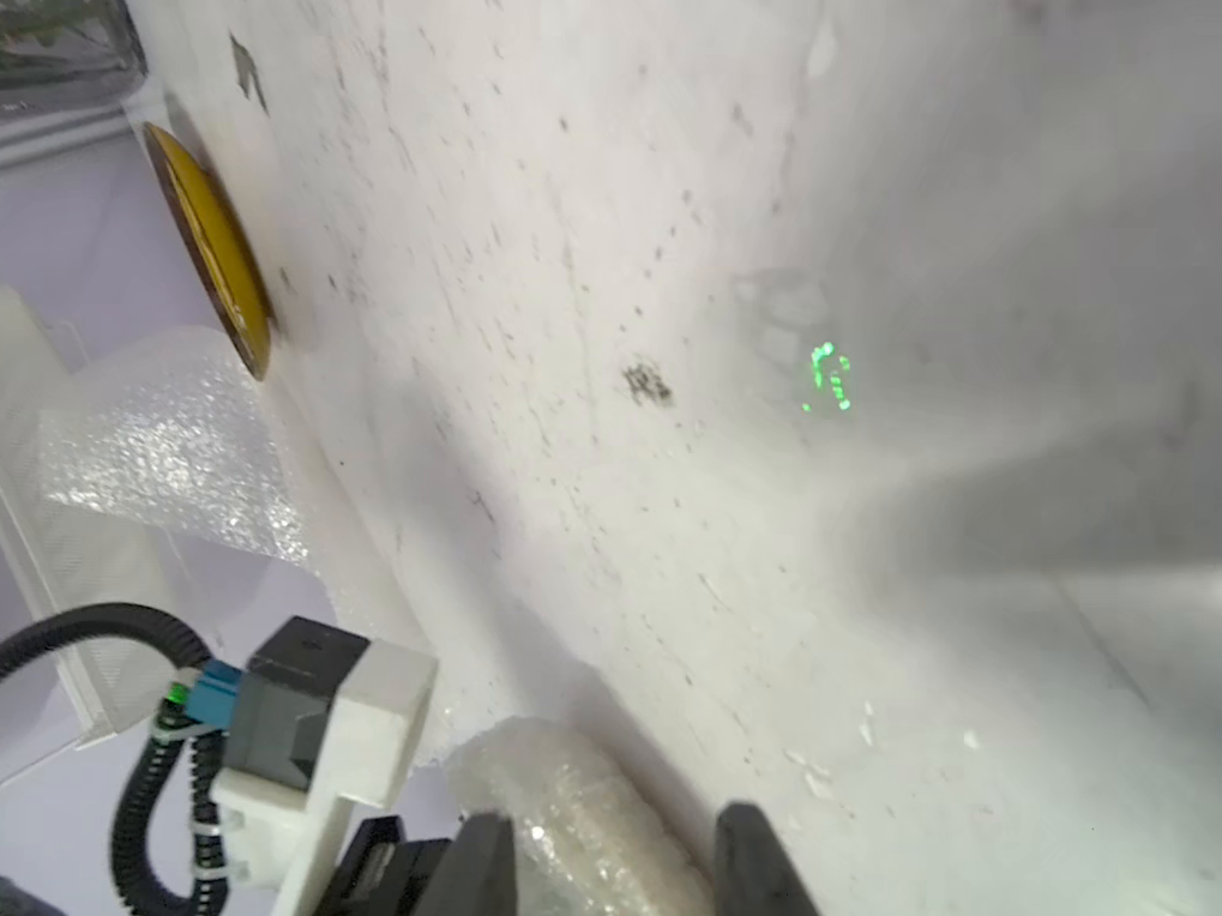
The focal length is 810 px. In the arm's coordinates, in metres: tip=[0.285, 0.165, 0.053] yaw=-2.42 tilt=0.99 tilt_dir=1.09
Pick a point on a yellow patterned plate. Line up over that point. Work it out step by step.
Yellow patterned plate: at (216, 251)
Spot straight below the gripper: (872, 653)
Gap right in the picture ≈ -0.395 m
Gap up in the picture ≈ -0.148 m (measured parallel to the ground, though from here the point appears above the landing spot)
Picture right, in the arm's axes = (cos(yaw), sin(yaw)) = (cos(-2.42), sin(-2.42)) = (-0.751, -0.661)
Picture up, in the arm's axes = (-sin(yaw), cos(yaw)) = (0.661, -0.751)
Move = gap right × picture right + gap up × picture up = -0.395 × (-0.751, -0.661) + (-0.148) × (0.661, -0.751) = (0.199, 0.372) m
New position = tip + move = (0.285, 0.165) + (0.199, 0.372) = (0.484, 0.537) m
Distance to move = √(0.199² + 0.372²) = 0.422 m
Lined up to begin with (within 0.02 m)? 0.422 ≥ 0.02, so no
